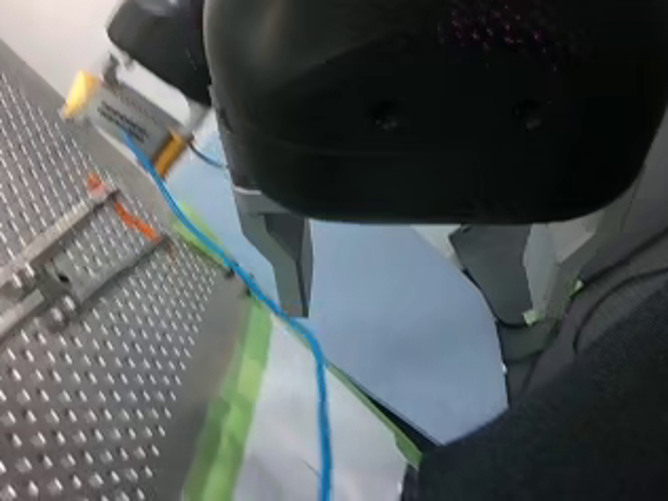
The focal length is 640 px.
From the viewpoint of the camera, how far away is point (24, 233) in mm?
471

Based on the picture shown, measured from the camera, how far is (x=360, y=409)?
78.8 cm

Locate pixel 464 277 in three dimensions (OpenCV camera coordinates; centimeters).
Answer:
(26.0, 5.5, 127.1)

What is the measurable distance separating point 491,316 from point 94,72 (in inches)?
40.48

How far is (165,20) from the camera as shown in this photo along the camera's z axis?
1.076 ft

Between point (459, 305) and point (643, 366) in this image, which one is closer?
point (643, 366)

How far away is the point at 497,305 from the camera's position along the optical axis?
1.272 m

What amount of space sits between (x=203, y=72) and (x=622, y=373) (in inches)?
23.39

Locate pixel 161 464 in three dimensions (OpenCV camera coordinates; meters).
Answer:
(-0.111, 0.139, 0.422)

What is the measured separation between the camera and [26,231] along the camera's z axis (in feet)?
1.554

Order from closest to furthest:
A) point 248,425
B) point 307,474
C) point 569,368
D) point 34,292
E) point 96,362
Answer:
point 34,292
point 96,362
point 248,425
point 307,474
point 569,368

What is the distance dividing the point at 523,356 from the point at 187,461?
83.9 cm

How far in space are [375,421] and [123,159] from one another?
430mm

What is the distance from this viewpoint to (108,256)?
0.540 metres

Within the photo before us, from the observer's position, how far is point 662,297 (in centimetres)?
76.8

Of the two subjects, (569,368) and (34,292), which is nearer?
(34,292)

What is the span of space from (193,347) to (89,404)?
0.150m

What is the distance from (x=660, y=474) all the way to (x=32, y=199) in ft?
2.035

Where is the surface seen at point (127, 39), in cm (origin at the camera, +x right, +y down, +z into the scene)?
(-10.3, -10.6, 33.5)

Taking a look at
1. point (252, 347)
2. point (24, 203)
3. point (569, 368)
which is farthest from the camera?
point (569, 368)

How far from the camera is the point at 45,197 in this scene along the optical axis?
1.721 ft

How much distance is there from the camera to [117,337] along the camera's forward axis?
0.476 meters

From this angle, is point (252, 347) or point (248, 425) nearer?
point (248, 425)
